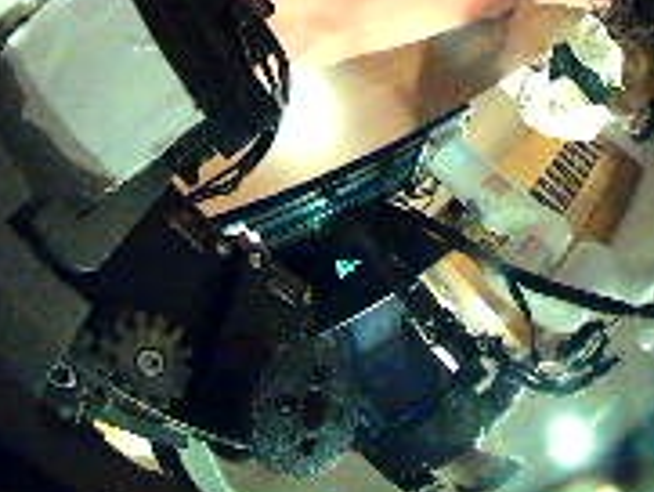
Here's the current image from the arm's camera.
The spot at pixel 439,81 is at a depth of 9.8 inches.
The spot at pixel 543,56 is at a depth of 27.0 inches.
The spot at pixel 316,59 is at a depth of 5.4 inches.
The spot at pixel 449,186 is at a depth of 20.8 inches.
